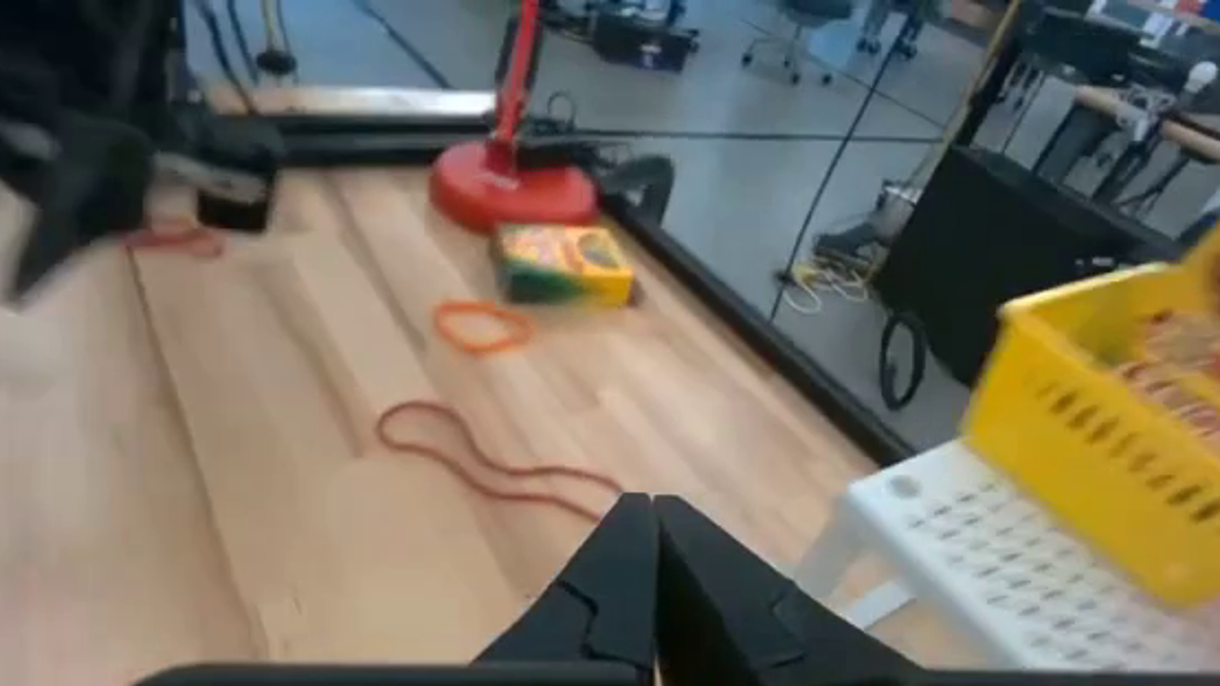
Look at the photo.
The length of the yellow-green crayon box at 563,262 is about 0.10 meters.
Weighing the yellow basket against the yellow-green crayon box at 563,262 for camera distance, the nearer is the yellow basket.
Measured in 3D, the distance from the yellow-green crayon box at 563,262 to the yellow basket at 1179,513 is 0.40 meters.
